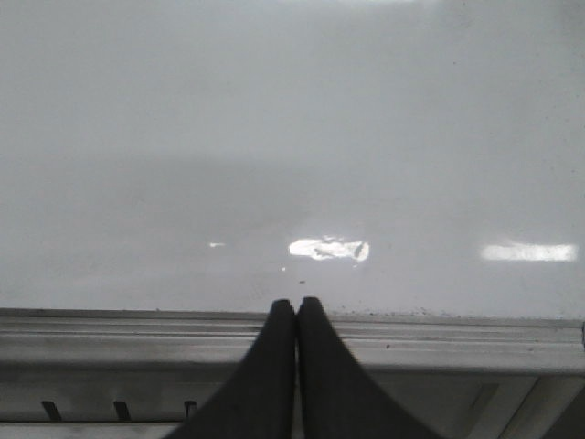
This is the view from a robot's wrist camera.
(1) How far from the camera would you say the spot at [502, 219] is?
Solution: About 0.178 meters
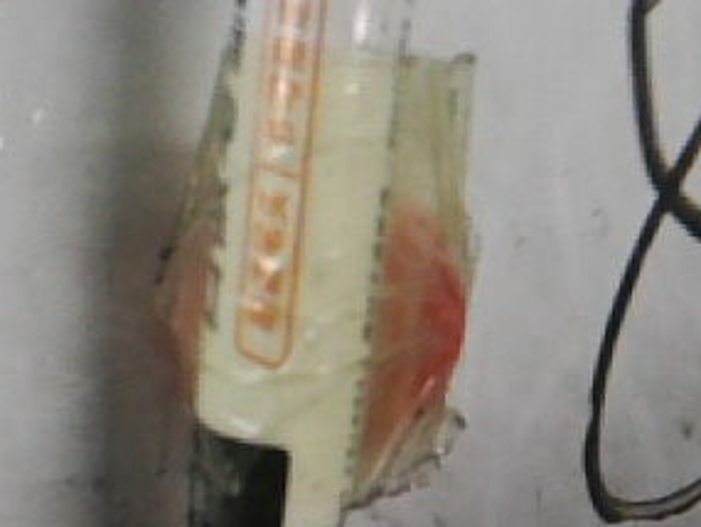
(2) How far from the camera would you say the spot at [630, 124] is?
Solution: About 0.162 meters
